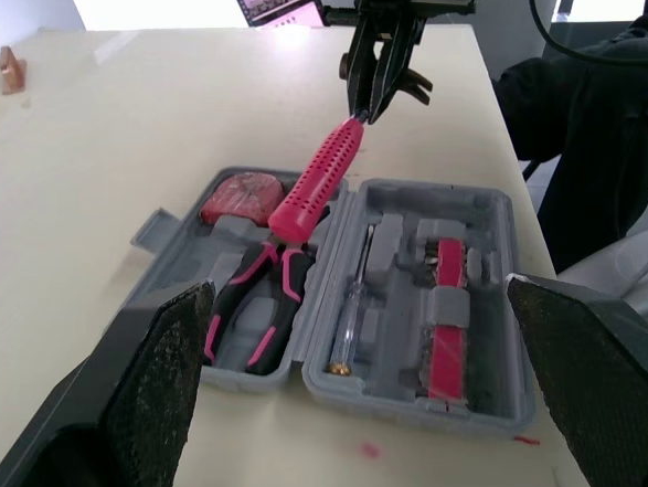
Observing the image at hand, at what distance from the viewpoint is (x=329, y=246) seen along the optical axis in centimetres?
29.6

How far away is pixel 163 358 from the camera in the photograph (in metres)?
0.072

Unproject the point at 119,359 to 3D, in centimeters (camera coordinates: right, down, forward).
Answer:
(-3.0, 1.7, 6.3)

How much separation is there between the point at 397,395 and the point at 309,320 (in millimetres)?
65

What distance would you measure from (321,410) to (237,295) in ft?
0.282

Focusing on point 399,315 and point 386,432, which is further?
point 399,315

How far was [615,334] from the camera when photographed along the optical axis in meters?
0.067

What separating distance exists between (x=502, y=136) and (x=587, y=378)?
39.8 cm

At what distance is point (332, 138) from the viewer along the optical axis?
0.262 m

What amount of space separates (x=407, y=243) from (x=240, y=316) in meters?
0.125

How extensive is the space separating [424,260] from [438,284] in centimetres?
2.6

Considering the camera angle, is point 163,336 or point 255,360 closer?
point 163,336

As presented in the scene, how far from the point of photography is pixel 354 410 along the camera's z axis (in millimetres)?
222

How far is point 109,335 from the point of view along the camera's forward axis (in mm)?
68

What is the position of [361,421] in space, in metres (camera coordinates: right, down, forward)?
(0.020, 0.094, 0.230)

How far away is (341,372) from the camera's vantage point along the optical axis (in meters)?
0.234

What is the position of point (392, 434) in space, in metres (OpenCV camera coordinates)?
(0.035, 0.098, 0.223)

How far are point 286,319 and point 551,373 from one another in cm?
18.5

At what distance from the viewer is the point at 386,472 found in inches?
8.29

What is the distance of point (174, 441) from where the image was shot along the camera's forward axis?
7.6cm

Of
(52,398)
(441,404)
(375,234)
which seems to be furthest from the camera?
(375,234)

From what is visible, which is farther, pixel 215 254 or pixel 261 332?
pixel 215 254

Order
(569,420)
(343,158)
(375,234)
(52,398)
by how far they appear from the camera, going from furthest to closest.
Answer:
(375,234) → (343,158) → (569,420) → (52,398)
